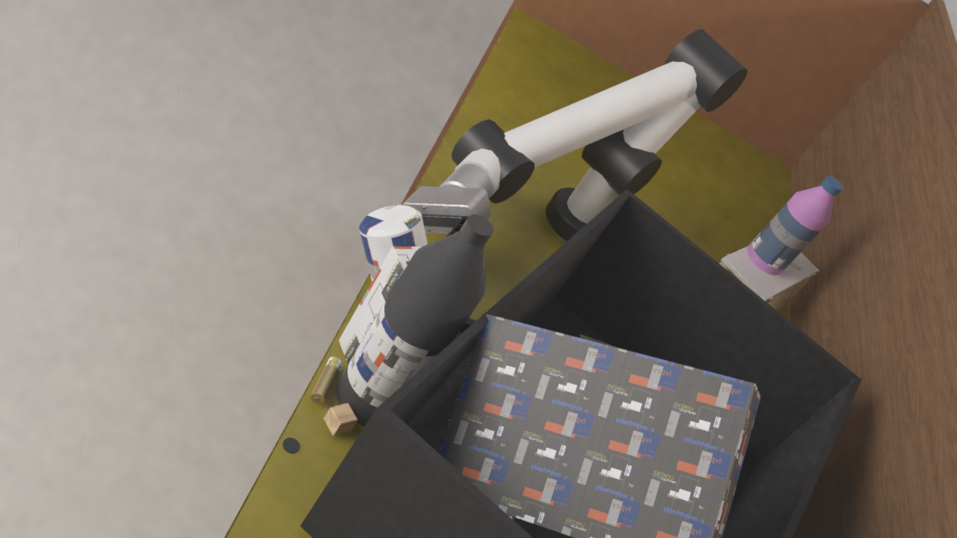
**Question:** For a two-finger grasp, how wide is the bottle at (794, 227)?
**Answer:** 6.7 centimeters

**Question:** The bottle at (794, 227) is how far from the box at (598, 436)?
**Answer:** 72.8 centimeters

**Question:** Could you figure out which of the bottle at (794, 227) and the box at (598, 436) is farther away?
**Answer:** The bottle

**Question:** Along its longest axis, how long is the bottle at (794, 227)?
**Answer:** 18.6 centimeters

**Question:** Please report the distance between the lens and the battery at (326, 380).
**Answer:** 121.7 centimeters

